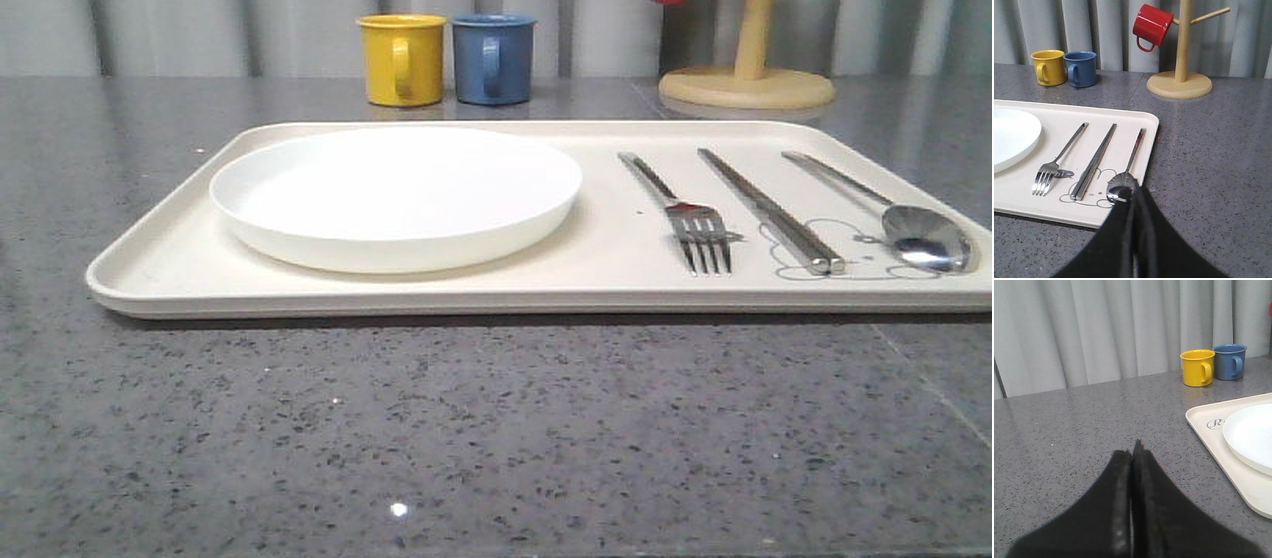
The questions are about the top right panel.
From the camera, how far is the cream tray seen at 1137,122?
around 51.3 centimeters
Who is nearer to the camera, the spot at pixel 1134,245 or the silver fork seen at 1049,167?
the spot at pixel 1134,245
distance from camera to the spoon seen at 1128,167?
around 38.7 centimeters
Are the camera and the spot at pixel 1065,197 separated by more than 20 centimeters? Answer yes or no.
yes
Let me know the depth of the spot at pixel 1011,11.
around 76.5 centimeters
